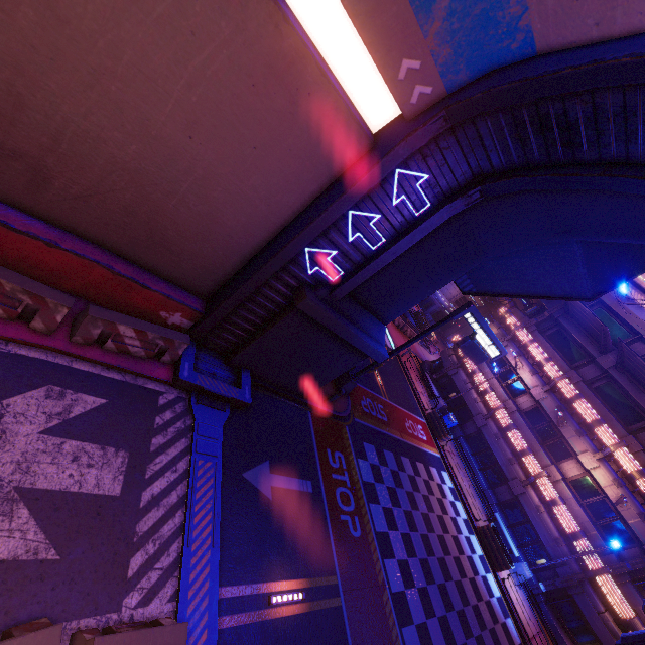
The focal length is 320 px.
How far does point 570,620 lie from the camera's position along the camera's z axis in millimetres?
18938

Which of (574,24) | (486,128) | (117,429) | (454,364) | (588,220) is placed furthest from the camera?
(454,364)

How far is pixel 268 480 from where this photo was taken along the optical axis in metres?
9.58

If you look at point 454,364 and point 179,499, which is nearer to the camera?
point 179,499

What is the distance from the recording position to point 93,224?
7.36m

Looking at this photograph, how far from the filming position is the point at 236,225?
8.18 m

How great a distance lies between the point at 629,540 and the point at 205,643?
24.5 meters

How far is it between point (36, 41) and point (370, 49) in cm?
539

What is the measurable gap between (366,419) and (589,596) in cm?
1664

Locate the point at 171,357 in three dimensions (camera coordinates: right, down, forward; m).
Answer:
(-4.12, 0.95, 8.83)

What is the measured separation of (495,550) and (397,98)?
2297 centimetres

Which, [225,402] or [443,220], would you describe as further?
[225,402]

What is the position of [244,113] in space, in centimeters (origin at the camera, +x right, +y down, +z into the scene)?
(-156, -418, 645)

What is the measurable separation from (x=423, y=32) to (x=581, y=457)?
25511mm

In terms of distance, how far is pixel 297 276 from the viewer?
9.05 meters

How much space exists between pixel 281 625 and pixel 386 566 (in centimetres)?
540

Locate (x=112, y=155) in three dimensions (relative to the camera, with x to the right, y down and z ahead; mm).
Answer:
(-4189, -3325, 6430)

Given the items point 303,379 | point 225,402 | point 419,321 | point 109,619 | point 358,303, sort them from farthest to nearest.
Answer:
point 419,321
point 303,379
point 358,303
point 225,402
point 109,619

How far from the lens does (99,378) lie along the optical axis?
7457 mm

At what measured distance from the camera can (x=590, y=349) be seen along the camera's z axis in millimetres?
23281

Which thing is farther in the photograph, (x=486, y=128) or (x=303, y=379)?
(x=303, y=379)

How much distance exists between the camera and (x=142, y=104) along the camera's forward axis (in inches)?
234

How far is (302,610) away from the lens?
8086 mm
